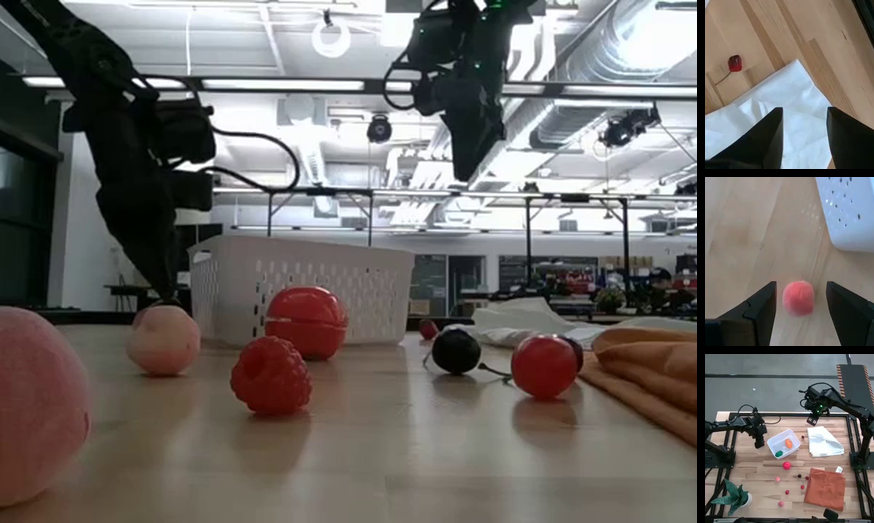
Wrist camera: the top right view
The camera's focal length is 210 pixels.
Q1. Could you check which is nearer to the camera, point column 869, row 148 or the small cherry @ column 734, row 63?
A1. Point column 869, row 148.

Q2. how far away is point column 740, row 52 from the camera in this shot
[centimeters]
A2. 29.7 cm.

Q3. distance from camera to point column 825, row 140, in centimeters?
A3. 30.2 cm.

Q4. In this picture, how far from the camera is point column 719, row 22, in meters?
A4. 0.290 m.

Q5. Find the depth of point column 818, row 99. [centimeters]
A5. 30.5 cm.

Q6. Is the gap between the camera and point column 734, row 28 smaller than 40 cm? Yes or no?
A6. Yes.

